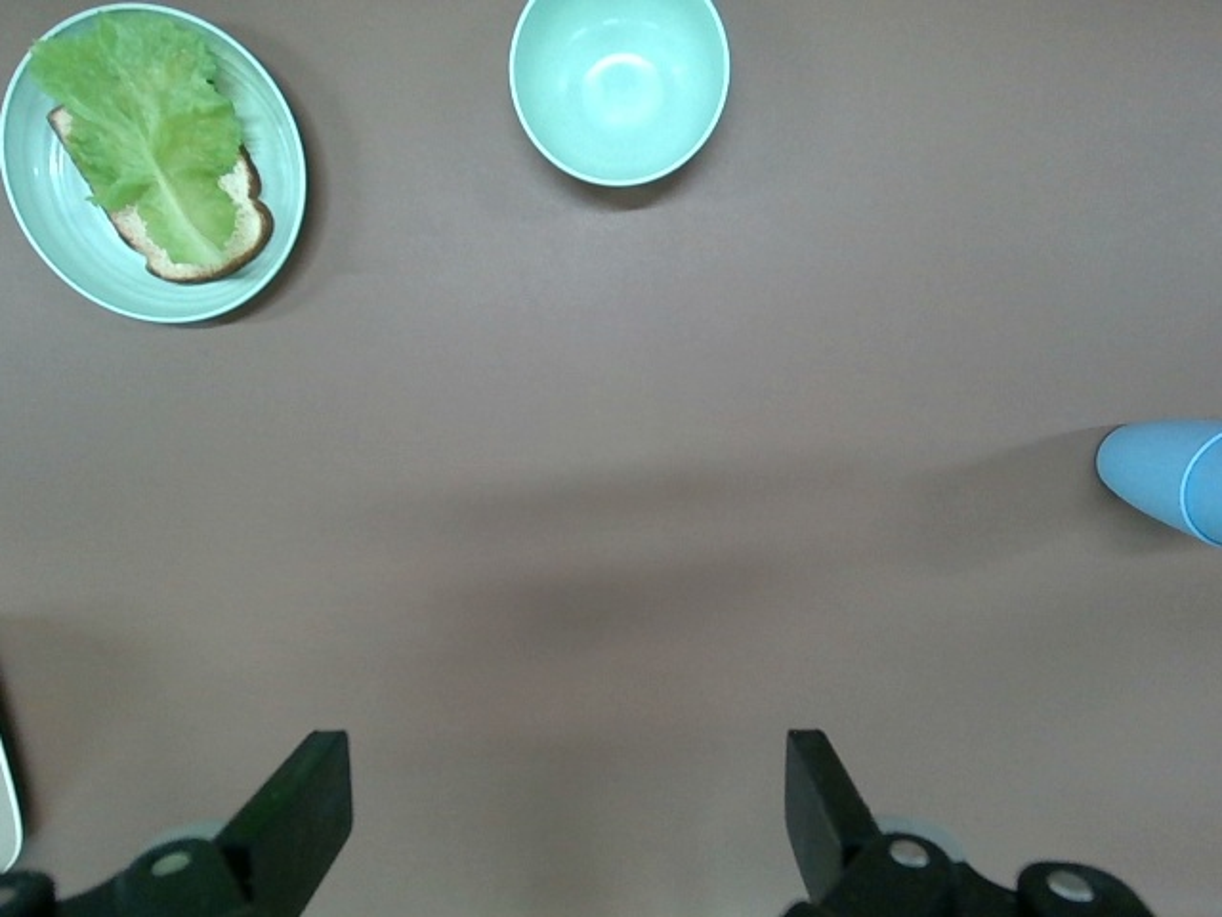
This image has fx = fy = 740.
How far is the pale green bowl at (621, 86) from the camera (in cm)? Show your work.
Physical span ≈ 13.4 cm
Edge pixels: (512, 94), (726, 94)
Span in pixels = 726 − 512 = 214 px
Distance = focal length × physical span ÷ span in pixels = 740 × 13.4 ÷ 214 = 46.3 cm
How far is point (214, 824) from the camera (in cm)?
60.6
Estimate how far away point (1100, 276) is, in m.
0.528
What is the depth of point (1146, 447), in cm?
50.0
